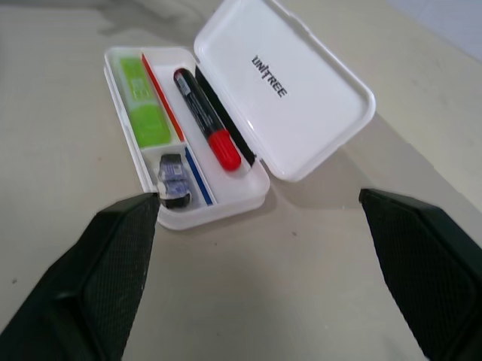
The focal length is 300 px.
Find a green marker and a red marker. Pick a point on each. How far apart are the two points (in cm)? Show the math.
Green marker: pixel (140, 101), depth ~ 25.2 cm
Red marker: pixel (201, 118), depth ~ 25.7 cm
Gap in the image plane ~ 5.3 cm
Depth gap = 25.7 - 25.2 = 0.5 cm
Distance = sqrt(gap in the image plane**2 + depth gap**2) = sqrt(5.3**2 + 0.5**2) = 5.3 cm
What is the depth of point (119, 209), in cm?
7.6
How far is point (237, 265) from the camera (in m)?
0.199
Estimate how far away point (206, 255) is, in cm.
20.0
